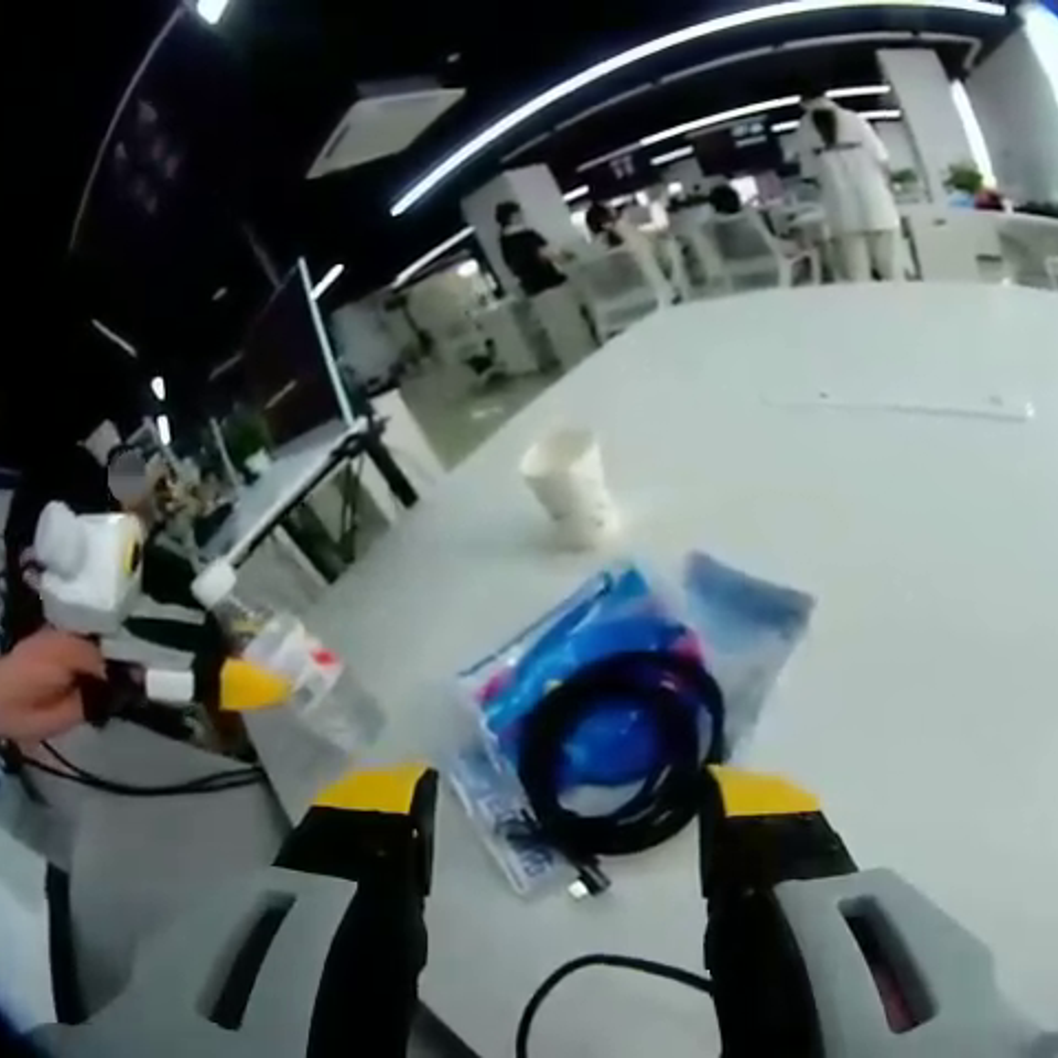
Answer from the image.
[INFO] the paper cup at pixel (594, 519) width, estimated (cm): 5
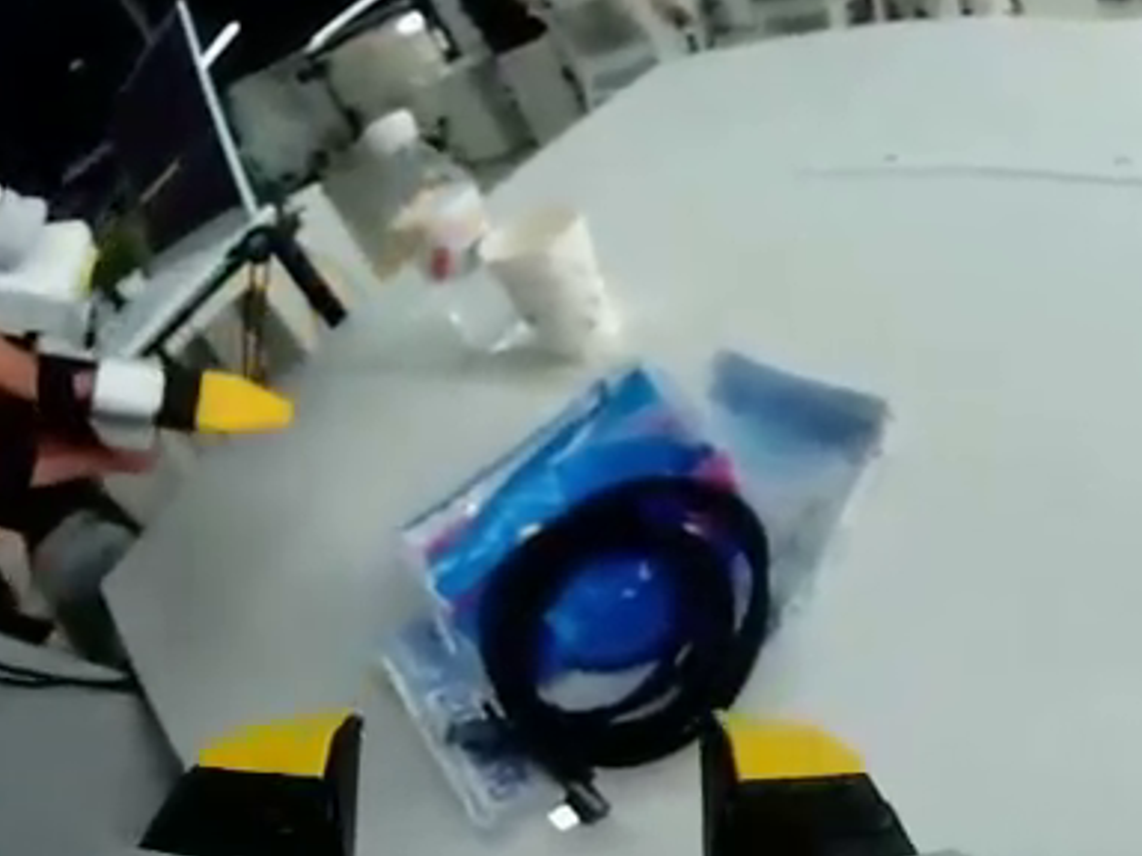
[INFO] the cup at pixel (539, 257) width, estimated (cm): 5
